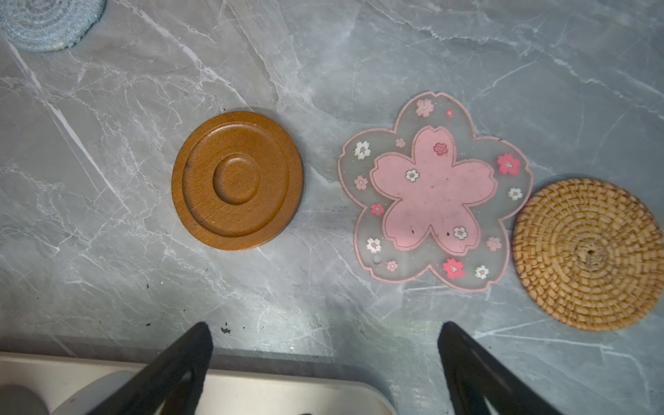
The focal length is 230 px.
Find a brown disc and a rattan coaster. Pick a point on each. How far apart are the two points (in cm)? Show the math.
Brown disc: pixel (236, 180), depth ≈ 19.8 cm
Rattan coaster: pixel (589, 247), depth ≈ 17.7 cm
Gap across the image ≈ 28.1 cm
Depth gap = 19.8 - 17.7 = 2.1 cm
Distance = √(gap across the image² + depth gap²) = √(28.1² + 2.1²) = 28.2 cm
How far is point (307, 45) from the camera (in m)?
0.213
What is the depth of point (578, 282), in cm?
17.5
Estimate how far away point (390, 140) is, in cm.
19.8
